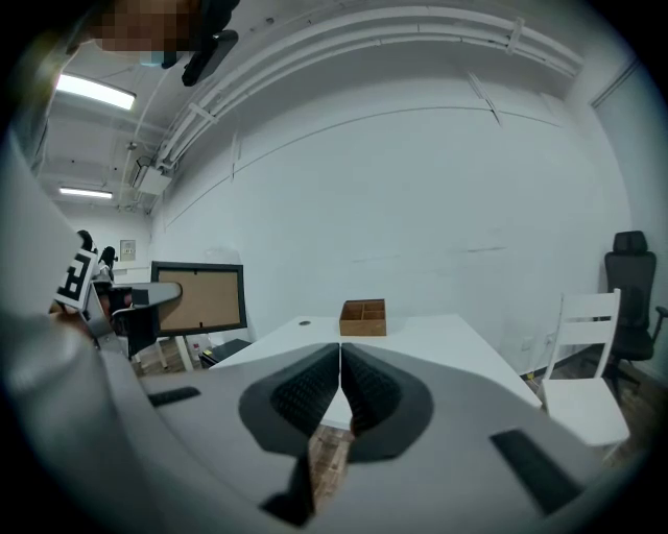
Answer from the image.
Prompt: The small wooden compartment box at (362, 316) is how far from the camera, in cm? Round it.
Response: approx. 64 centimeters

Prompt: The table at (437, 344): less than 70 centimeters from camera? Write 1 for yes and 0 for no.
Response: 1

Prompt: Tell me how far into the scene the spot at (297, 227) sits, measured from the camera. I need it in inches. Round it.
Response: approx. 45 inches

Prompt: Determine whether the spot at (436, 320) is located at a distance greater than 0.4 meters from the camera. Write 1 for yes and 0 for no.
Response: 1

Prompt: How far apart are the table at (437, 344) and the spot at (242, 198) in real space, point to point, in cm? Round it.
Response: approx. 181 centimeters

